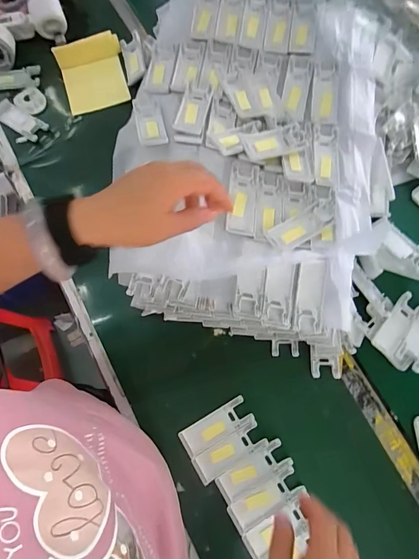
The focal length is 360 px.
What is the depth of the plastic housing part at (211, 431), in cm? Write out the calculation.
Edges: (180, 441), (243, 401)
True size ≈ 10.7 cm
Size in pixels = √((243 - 180)² + (441 - 401)²) = 75 px
Depth = focal length · true size / size in pixels = 360 · 10.7 / 75 = 51.4 cm
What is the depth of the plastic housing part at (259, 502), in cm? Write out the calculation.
Edges: (236, 528), (295, 489)
True size ≈ 9.7 cm
Size in pixels = √((295 - 236)² + (528 - 489)²) = 71 px
Depth = focal length · true size / size in pixels = 360 · 9.7 / 71 = 49.2 cm
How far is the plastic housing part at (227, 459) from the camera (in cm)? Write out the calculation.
Edges: (197, 474), (249, 437)
True size ≈ 8.9 cm
Size in pixels = √((249 - 197)² + (474 - 437)²) = 64 px
Depth = focal length · true size / size in pixels = 360 · 8.9 / 64 = 50.1 cm
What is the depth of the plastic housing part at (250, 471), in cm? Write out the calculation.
Edges: (224, 499), (291, 459)
True size ≈ 10.9 cm
Size in pixels = √((291 - 224)² + (499 - 459)²) = 78 px
Depth = focal length · true size / size in pixels = 360 · 10.9 / 78 = 50.3 cm
